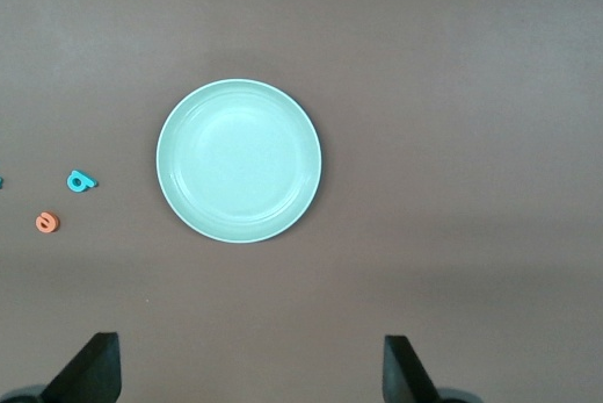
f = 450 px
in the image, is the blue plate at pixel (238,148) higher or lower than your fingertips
higher
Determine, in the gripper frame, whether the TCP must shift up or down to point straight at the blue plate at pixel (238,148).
up
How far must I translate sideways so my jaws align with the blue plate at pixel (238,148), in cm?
4.4 cm to the left
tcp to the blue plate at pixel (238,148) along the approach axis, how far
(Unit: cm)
40.4 cm
